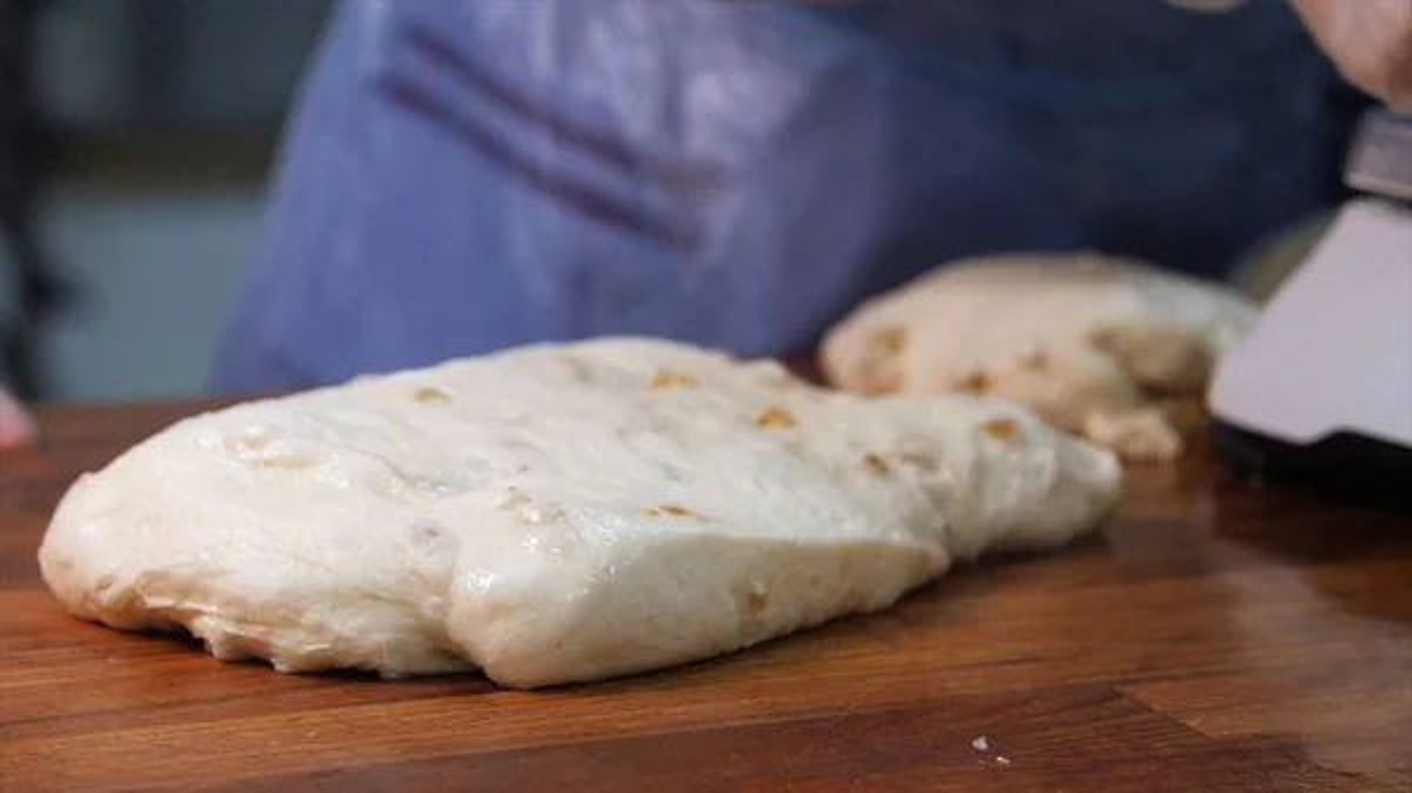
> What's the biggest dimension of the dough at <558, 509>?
Approx. 35cm
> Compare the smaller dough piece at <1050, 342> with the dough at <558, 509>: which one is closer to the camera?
The dough
